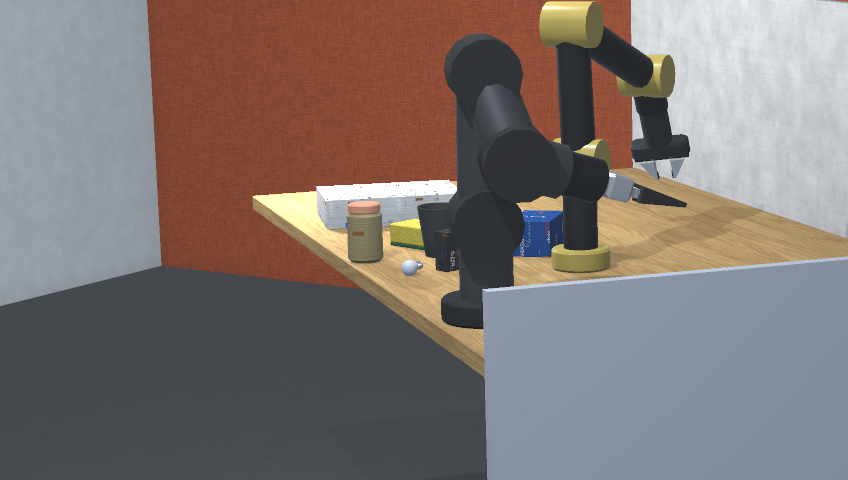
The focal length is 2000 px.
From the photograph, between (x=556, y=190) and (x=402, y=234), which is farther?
(x=402, y=234)

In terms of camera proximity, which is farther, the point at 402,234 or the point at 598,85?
the point at 598,85

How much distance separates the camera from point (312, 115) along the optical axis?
682.5 centimetres

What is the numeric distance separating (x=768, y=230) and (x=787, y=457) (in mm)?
863

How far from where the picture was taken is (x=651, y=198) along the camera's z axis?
2.878m

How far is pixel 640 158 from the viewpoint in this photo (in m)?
3.610

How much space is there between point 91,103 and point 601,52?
13.057 feet

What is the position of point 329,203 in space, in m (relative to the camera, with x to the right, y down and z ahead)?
(-0.178, -0.069, 3.759)

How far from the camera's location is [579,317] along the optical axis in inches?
106.35

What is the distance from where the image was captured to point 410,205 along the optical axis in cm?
378.3

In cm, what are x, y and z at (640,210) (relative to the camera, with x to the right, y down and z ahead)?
(42.0, -5.7, 387.6)

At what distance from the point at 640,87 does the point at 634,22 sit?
0.925m

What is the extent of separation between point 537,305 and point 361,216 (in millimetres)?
778

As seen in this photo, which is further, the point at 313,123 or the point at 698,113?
the point at 313,123

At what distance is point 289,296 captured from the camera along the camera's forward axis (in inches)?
265.23

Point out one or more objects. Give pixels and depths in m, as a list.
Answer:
- jar (364, 232): 3.406 m
- bulb (411, 267): 3.290 m

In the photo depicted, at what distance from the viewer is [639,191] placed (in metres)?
2.873

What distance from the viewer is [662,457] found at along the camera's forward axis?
277.1 cm
